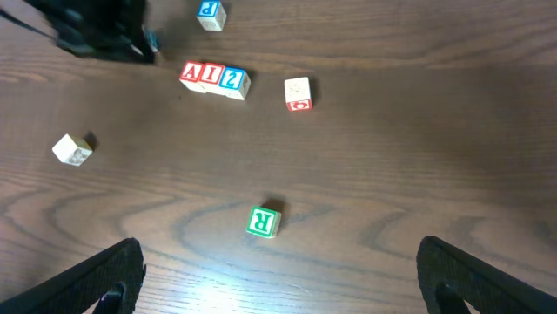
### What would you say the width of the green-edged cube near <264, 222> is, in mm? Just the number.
32

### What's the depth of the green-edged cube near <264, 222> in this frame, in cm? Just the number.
31.2

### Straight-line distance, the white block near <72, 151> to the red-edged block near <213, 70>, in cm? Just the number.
22.7

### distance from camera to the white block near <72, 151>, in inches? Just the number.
15.3

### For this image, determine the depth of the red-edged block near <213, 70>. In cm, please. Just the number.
37.5

